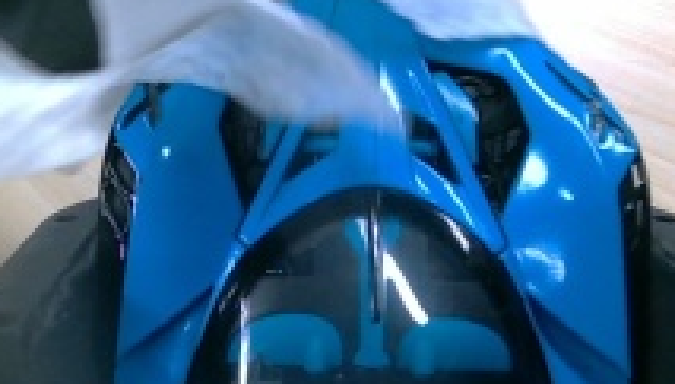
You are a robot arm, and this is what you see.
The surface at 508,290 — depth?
Approximately 71 millimeters.

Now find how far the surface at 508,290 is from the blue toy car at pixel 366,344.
They're about 15 millimeters apart.

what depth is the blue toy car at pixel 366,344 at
It's roughly 70 millimeters from the lens.

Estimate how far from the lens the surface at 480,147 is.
I'd estimate 75 millimeters.

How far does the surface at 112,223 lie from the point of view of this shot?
It's 75 millimeters away.

